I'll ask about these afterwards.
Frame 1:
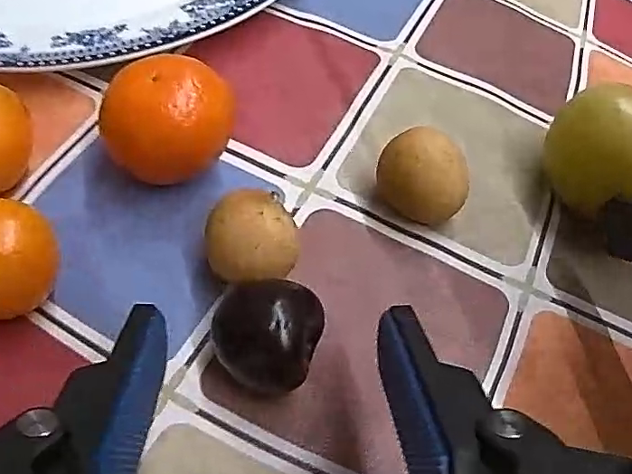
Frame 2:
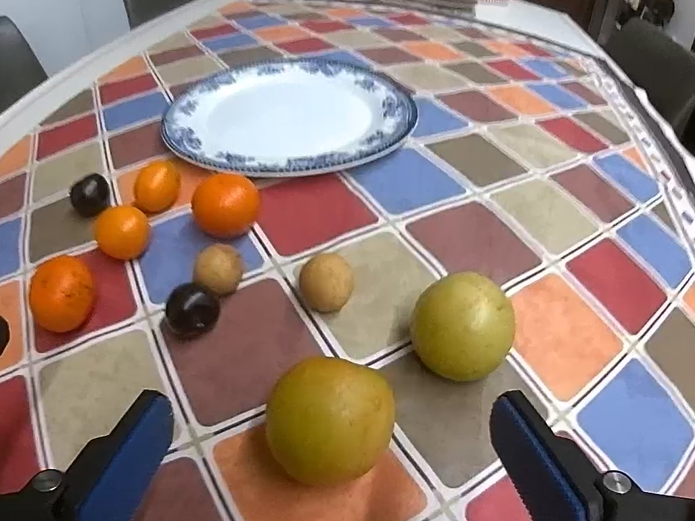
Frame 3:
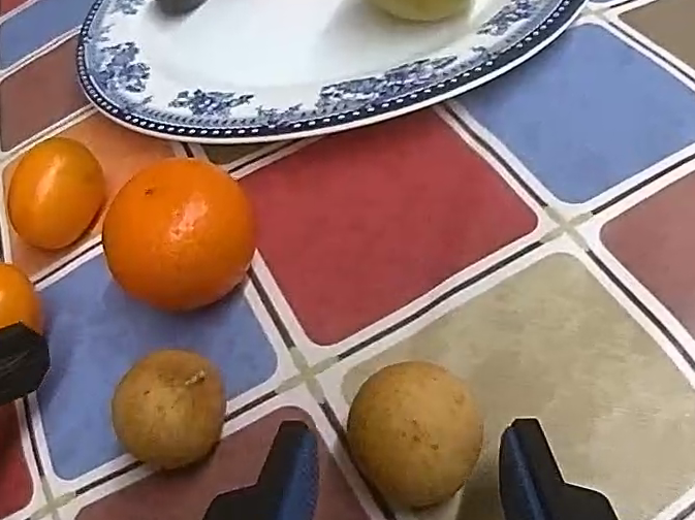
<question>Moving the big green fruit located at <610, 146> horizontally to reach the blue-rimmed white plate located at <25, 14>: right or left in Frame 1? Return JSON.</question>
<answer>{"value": "left"}</answer>
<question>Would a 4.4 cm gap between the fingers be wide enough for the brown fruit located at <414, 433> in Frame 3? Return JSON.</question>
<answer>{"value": true}</answer>
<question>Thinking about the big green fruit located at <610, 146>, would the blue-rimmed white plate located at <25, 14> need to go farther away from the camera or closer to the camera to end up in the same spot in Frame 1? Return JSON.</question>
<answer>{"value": "closer"}</answer>
